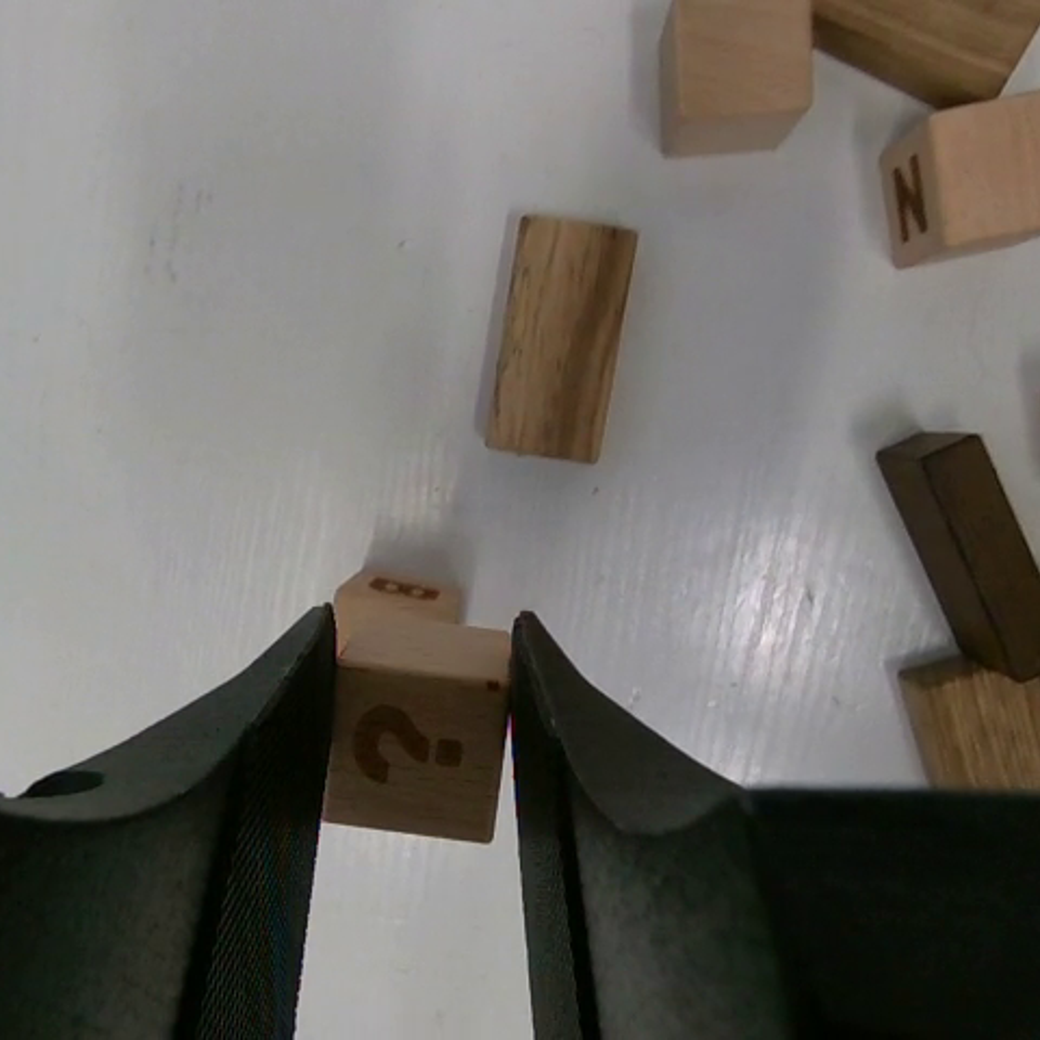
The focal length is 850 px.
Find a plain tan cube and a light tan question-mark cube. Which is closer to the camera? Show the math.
Plain tan cube: pixel (982, 178), depth ≈ 18.6 cm
Light tan question-mark cube: pixel (419, 746), depth ≈ 13.5 cm
Depths: 13.5 < 18.6
Closer: light tan question-mark cube
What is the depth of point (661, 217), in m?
0.22
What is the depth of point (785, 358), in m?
0.22
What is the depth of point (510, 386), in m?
0.22
